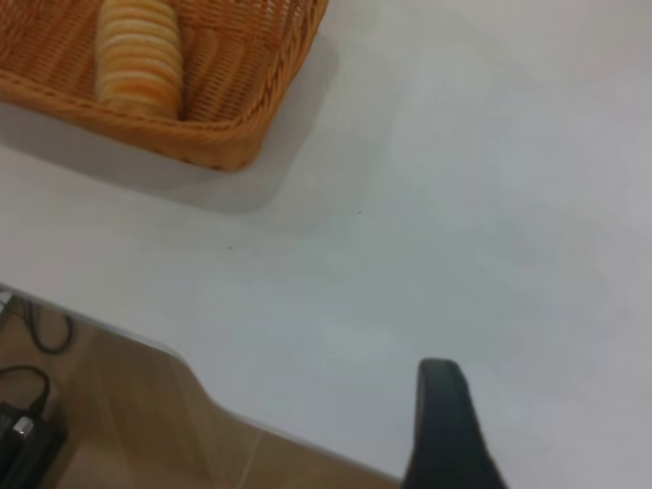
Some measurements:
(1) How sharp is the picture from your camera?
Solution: The picture is a little soft, but the main things in it can still be made out clearly.
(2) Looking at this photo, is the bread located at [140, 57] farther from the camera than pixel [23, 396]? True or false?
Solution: false
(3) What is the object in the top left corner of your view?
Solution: It is a brown woven basket with a ridged loaf of bread in it.
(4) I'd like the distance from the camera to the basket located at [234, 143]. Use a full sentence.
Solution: The estimated depth of the basket located at [234, 143] from the camera is 0.411 meters.
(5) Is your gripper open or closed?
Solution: Can't tell; only one dark part shows
